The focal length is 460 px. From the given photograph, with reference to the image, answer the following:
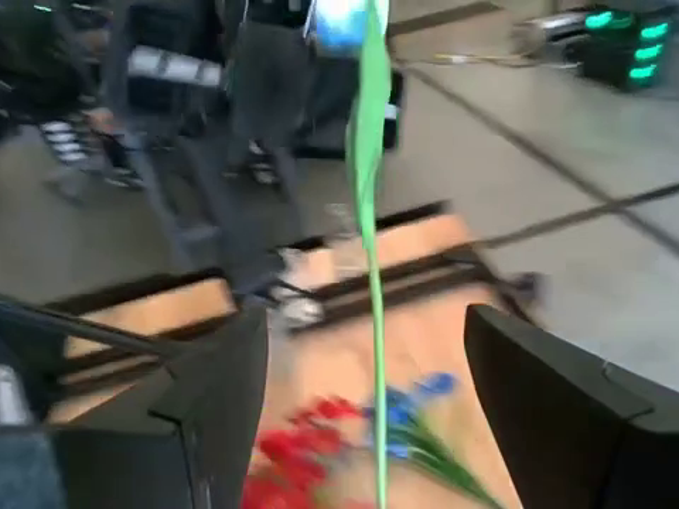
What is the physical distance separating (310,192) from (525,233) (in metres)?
1.077

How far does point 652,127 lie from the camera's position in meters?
2.538

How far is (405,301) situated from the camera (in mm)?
754

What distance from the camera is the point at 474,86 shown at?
10.648 feet

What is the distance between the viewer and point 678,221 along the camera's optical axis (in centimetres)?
197.0

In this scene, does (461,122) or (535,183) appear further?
(461,122)

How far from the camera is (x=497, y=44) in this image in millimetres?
3732

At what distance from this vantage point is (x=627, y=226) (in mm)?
1982

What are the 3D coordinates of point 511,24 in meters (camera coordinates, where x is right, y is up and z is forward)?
(1.487, 1.996, 4.022)

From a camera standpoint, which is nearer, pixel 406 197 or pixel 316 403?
pixel 316 403

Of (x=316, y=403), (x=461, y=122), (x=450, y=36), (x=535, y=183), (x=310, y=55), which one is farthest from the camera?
(x=450, y=36)

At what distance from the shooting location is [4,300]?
1.888ft

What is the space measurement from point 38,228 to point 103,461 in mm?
3217

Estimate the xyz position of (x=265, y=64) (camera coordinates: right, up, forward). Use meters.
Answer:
(-0.038, 0.097, 0.232)

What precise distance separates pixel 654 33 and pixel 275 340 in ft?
9.969

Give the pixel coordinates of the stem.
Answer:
(374, 269)

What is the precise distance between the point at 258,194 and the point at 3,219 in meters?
1.838

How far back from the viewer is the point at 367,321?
0.736 meters
